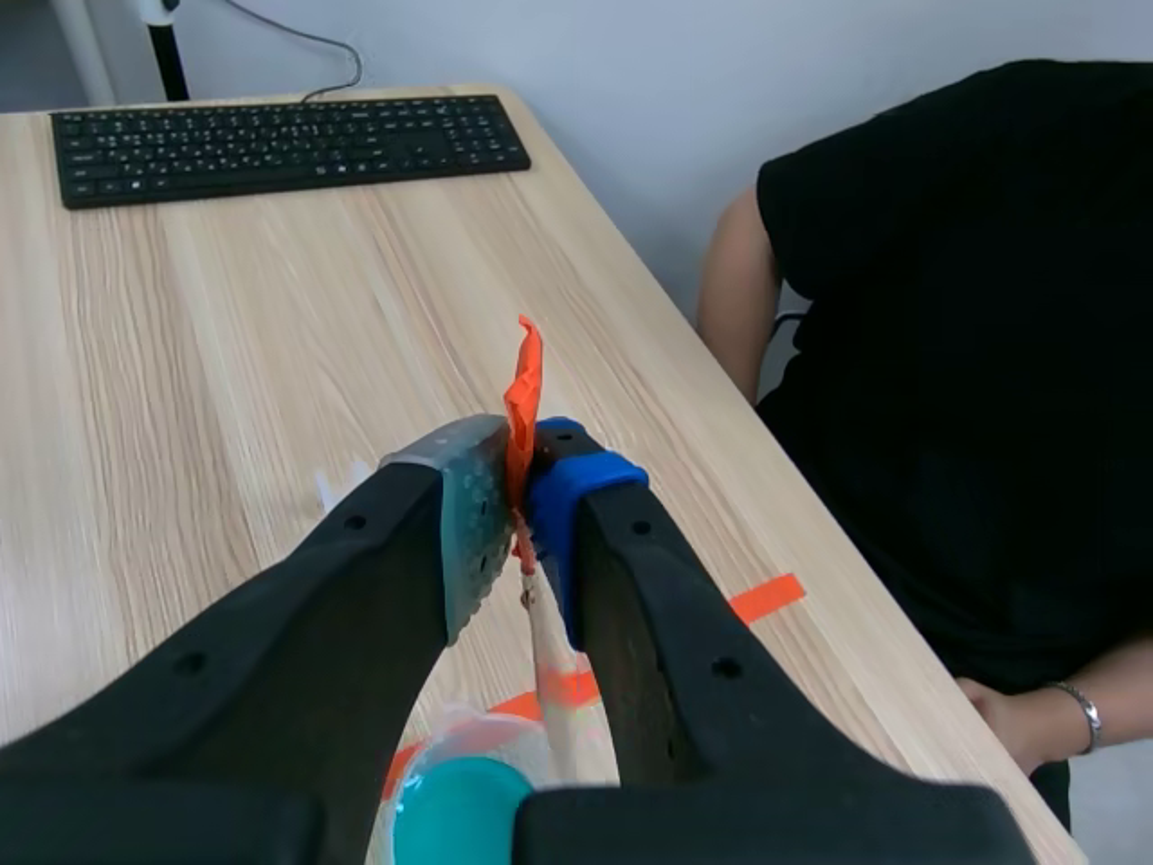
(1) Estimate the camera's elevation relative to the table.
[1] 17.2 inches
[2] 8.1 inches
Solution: 1
